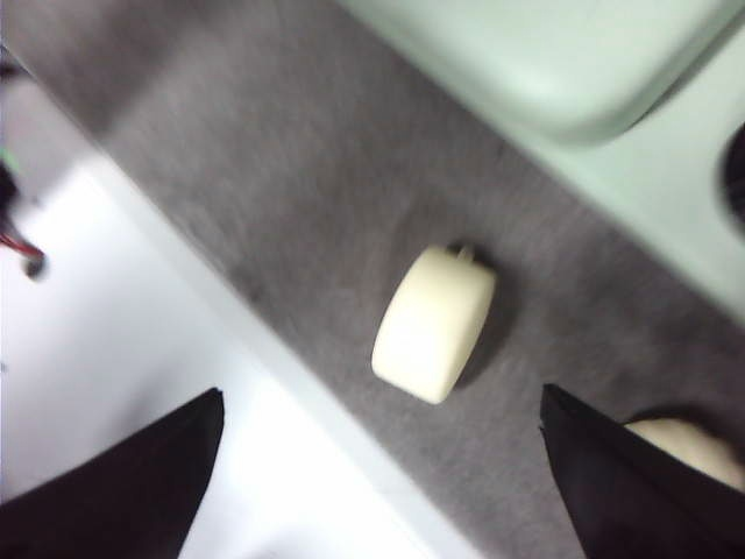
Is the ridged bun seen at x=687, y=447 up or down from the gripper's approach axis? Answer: down
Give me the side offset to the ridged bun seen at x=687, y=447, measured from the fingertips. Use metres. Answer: 0.110 metres to the right
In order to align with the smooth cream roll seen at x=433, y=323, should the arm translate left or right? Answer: right
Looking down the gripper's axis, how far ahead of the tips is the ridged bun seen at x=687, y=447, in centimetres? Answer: 5.1 centimetres
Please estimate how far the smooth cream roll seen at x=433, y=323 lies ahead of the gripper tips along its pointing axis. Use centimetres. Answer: 8.0 centimetres
